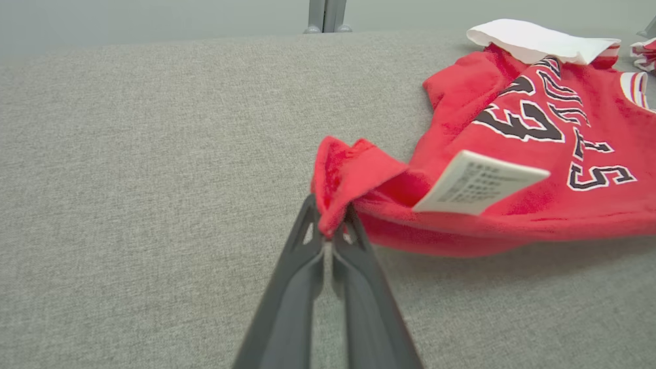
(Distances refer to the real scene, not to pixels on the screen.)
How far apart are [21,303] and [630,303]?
34.0cm

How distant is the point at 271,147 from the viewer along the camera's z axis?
0.743ft

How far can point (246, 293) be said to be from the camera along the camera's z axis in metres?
0.162

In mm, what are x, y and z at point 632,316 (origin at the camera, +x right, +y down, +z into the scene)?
(183, 79, 188)

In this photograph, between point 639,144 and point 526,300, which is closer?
point 526,300

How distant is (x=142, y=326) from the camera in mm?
147

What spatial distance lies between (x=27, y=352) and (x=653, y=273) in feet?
1.181

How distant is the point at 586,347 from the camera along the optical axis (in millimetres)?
173

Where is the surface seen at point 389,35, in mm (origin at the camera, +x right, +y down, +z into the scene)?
(73, -180, 385)

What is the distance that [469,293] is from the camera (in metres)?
0.179

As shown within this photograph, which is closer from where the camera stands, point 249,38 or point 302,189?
point 302,189

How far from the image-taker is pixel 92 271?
0.159m

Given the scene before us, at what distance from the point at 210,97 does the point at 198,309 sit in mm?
169

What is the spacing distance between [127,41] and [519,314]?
0.695 metres

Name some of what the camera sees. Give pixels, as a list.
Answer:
- white care label [477,182]

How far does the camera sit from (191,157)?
212mm

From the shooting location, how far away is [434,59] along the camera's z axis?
342 millimetres

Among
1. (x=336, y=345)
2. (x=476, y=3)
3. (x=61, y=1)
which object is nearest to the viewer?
(x=336, y=345)
